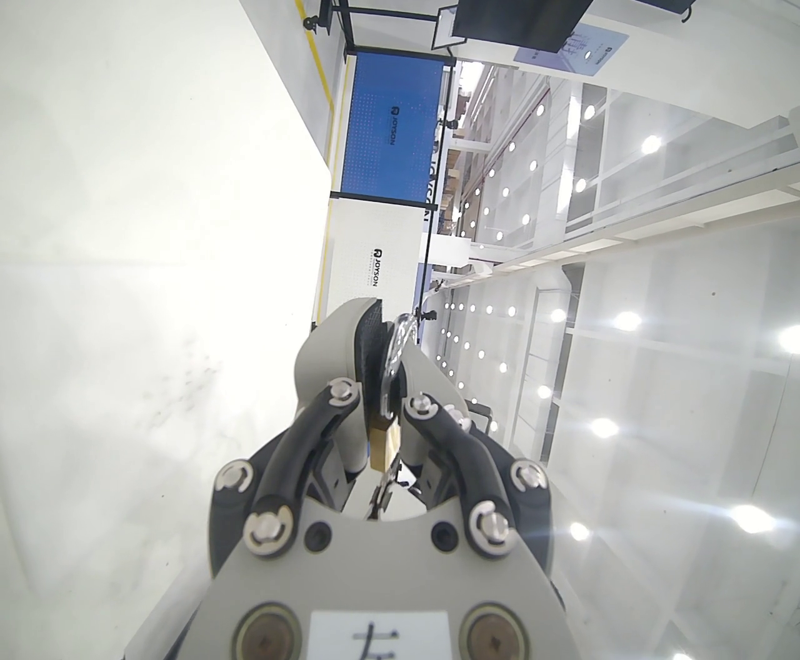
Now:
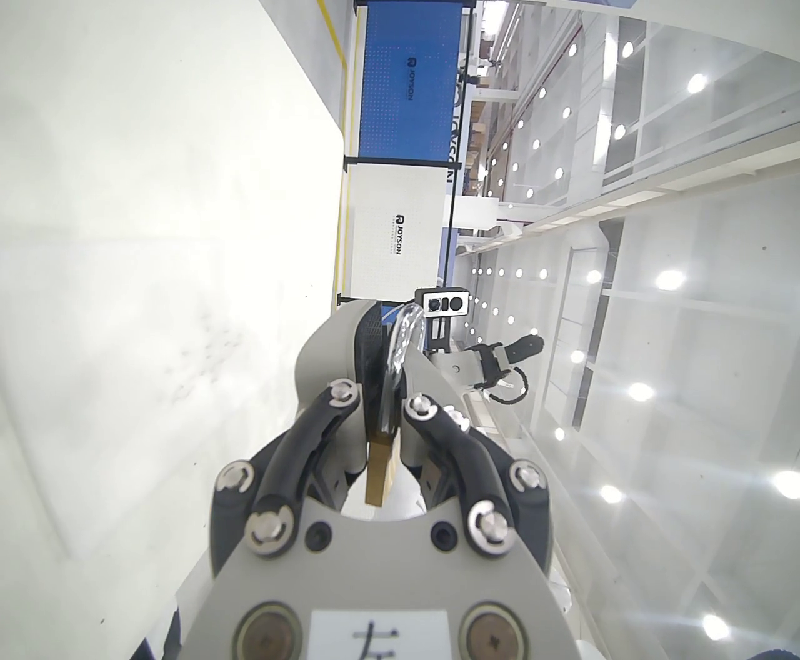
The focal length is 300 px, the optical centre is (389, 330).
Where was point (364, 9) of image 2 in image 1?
[353, 58]
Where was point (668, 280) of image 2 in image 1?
[626, 321]
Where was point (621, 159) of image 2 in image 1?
[582, 210]
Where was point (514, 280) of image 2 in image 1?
[484, 316]
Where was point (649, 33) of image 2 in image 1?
[609, 98]
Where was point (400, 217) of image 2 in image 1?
[378, 251]
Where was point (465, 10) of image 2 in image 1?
[446, 68]
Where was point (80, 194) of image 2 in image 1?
[84, 217]
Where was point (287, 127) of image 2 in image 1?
[282, 165]
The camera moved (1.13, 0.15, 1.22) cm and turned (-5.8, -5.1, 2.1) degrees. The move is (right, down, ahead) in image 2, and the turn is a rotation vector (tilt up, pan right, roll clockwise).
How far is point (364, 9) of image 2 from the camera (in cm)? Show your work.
Same point in image 1: (353, 58)
Lens distortion: too large to triangulate
Estimated depth ≈ 258.9 cm
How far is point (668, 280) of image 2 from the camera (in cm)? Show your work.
Same point in image 1: (626, 321)
Lens distortion: too large to triangulate
Estimated depth ≈ 382.3 cm
